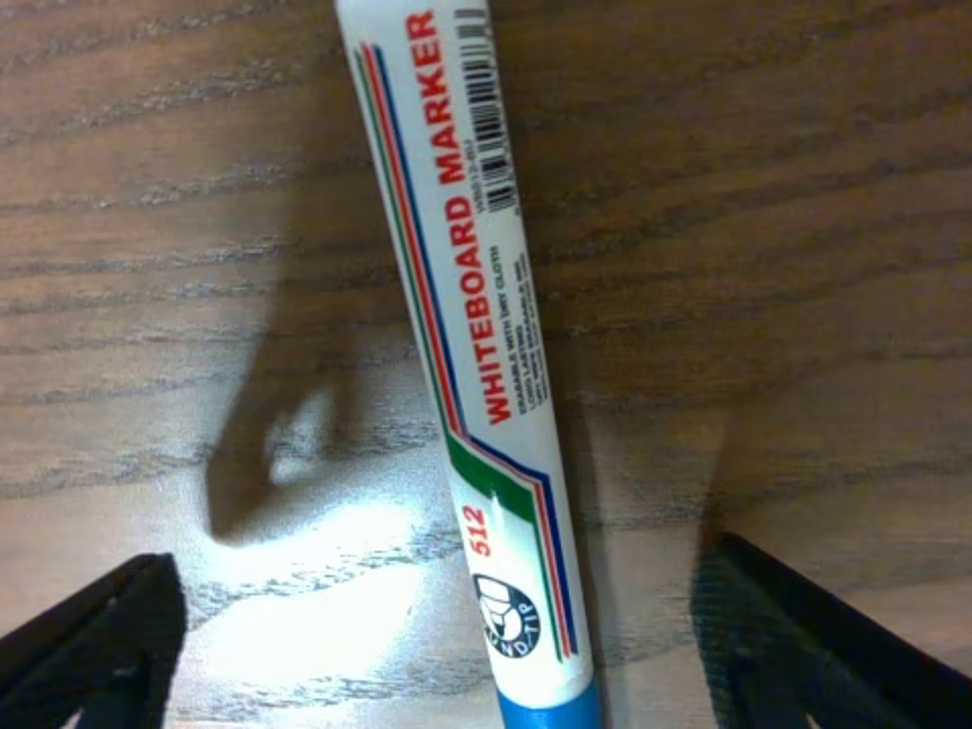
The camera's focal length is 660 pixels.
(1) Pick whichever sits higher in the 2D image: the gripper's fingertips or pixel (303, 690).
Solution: the gripper's fingertips
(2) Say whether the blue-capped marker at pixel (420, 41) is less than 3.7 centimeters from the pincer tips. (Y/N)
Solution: N
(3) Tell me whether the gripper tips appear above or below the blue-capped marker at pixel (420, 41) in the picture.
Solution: below
